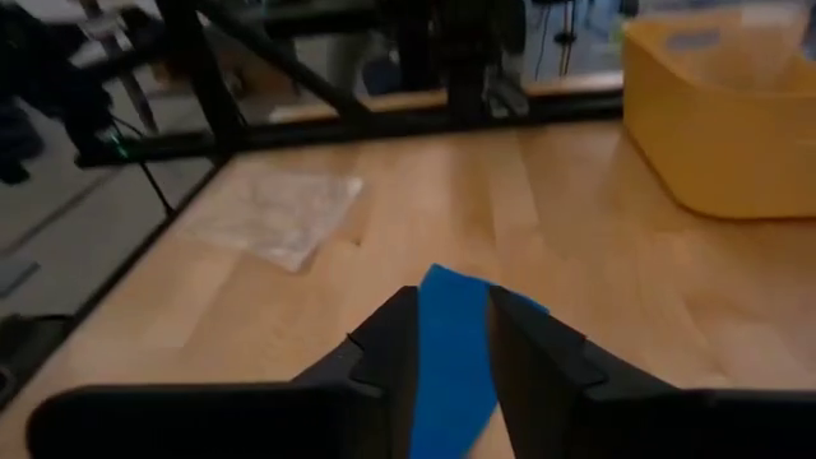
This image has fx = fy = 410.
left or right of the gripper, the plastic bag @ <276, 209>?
Easy: left.
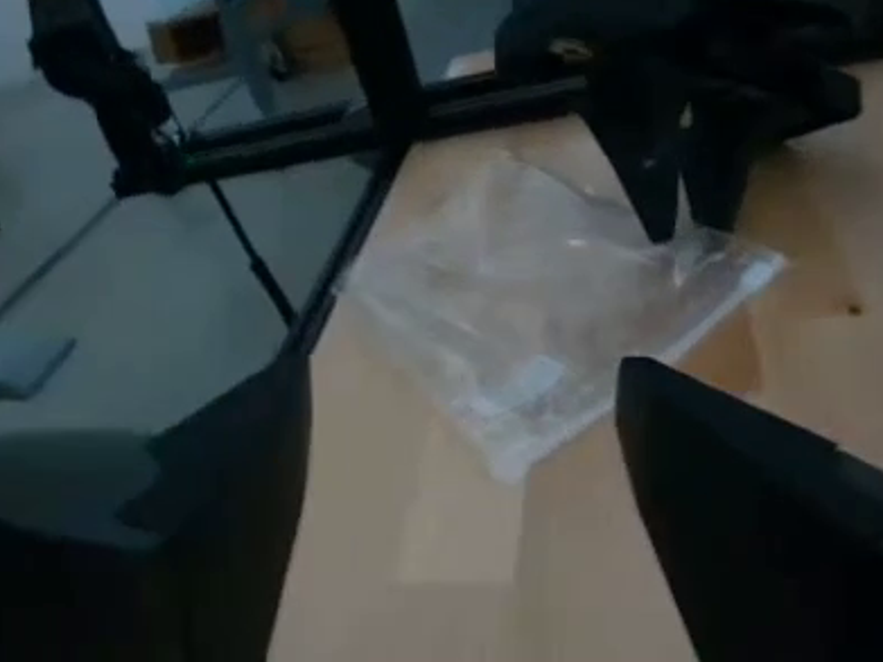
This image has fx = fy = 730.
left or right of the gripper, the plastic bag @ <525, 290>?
Easy: right.
